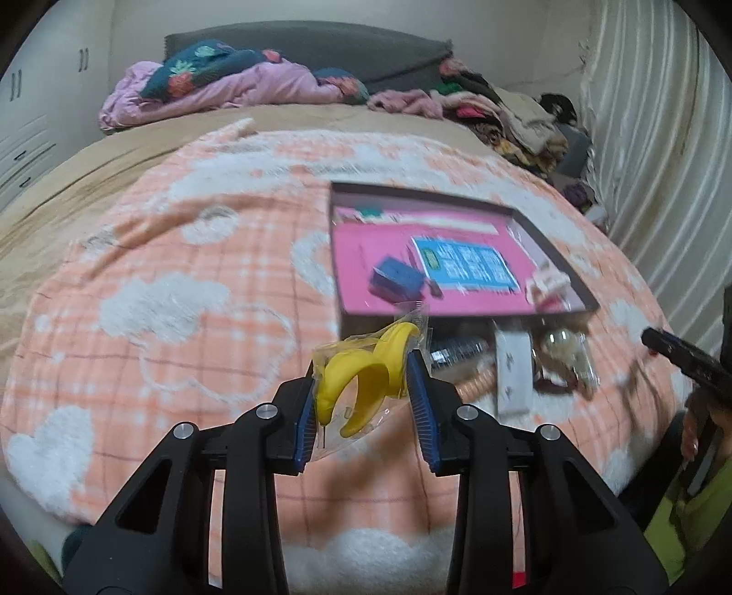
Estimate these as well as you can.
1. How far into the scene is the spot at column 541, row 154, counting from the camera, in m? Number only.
1.435
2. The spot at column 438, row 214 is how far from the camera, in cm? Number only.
38.7
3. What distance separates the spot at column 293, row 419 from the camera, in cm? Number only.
7.4
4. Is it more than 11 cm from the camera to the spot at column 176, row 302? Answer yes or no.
Yes.
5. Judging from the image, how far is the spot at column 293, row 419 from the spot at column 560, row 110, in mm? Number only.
2444
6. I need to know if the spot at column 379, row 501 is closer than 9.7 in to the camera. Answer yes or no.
Yes.
